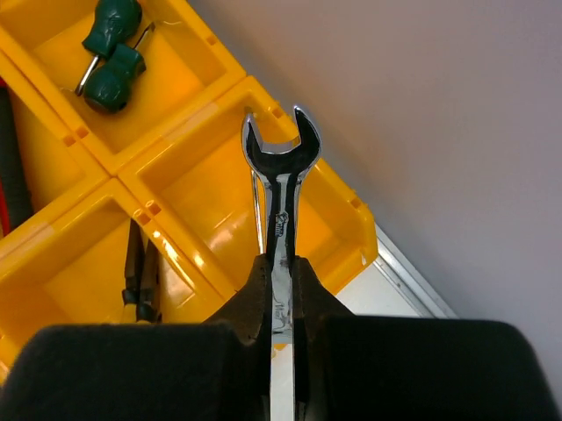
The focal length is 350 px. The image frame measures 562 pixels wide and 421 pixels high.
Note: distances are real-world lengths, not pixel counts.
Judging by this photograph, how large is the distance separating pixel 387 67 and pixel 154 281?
22.8cm

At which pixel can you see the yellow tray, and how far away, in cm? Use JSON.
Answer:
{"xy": [176, 119], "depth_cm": 24.1}

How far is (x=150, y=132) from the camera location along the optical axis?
0.237 metres

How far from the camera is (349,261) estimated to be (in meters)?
0.289

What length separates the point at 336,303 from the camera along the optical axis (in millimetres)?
94

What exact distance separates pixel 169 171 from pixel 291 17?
0.470 ft

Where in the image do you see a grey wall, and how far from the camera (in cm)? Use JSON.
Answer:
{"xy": [439, 132], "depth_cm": 20.9}

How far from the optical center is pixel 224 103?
249mm

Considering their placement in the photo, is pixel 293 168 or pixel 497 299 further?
pixel 497 299

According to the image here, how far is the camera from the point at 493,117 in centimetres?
17.4

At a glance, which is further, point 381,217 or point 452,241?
point 381,217

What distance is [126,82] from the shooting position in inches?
11.31

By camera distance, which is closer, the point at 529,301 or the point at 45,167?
the point at 529,301

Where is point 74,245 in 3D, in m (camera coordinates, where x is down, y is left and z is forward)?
(0.024, 0.158, 0.256)

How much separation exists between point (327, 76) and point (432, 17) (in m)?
0.101

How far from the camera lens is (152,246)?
28.6 cm

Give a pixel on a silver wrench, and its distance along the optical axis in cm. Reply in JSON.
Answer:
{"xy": [281, 175], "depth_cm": 11.4}

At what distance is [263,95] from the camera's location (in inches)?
10.07

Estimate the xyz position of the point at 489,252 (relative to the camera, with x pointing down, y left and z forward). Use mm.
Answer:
(29, -151, 254)

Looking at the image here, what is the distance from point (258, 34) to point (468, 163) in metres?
0.193
